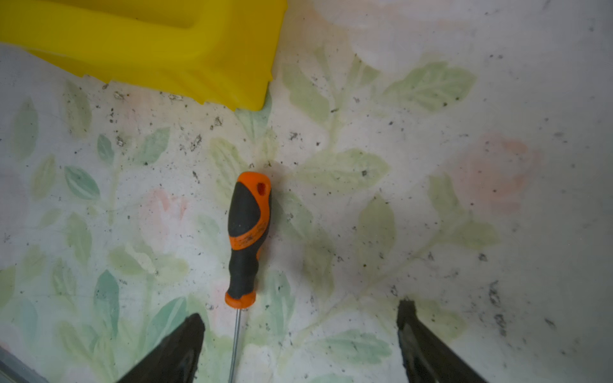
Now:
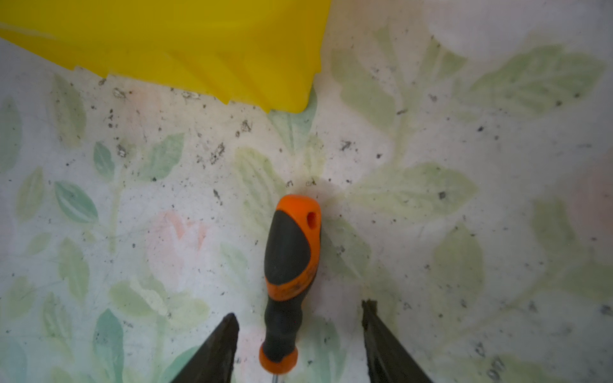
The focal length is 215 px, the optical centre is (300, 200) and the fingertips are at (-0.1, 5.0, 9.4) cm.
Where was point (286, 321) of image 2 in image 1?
[244, 265]
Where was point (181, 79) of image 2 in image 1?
[166, 86]
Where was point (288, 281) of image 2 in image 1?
[243, 234]
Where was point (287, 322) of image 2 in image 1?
[245, 266]
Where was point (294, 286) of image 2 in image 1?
[248, 237]
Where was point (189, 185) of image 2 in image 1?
[173, 168]
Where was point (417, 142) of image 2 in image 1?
[346, 133]
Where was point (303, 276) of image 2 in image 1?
[254, 229]
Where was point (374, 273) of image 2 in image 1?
[315, 234]
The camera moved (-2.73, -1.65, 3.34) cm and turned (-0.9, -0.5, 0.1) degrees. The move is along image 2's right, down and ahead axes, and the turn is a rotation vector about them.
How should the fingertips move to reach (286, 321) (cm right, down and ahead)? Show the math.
In image 1: (244, 265)
Lens distortion: small
Without the rotation = (244, 265) rotated by (0.9, 0.5, -0.1) degrees = (246, 261)
Disparity in y = 261 - 321 = -60 px
Pixels from centre = 261 - 200 = 61 px
Depth = (focal length * move down - pixels from centre * move ahead) / disparity = (215 * (-1.65) - 61 * 3.34) / (-60) = (-354.75 - 203.74) / (-60) = -558.49 / (-60) = 9.3 cm
Right of the camera ≈ -0.6 cm
Down from the camera ≈ 4.9 cm
Offset = (right, down, depth) - fingertips = (-0.6, 4.9, 9.3) - (-0.1, 5.0, 9.4) = (-0.5, -0.1, -0.1) cm
Between the fingers? yes
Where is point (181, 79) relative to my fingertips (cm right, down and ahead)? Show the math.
In image 1: (166, 86)
Lens distortion: small
Without the rotation = (166, 86) rotated by (0.9, 0.5, -0.1) degrees = (167, 83)
Disparity in x = 167 - 181 = -14 px
Pixels from centre = 167 - 300 = -133 px
Depth = (focal length * move right - pixels from centre * move ahead) / disparity = (215 * (-2.73) - (-133) * 3.34) / (-14) = (-586.95 - (-444.22)) / (-14) = -142.73 / (-14) = 10.2 cm
Right of the camera ≈ -5.7 cm
Down from the camera ≈ -5.4 cm
Offset = (right, down, depth) - fingertips = (-5.7, -5.4, 10.2) - (-0.1, 5.0, 9.4) = (-5.6, -10.4, 0.8) cm
Between the fingers? no
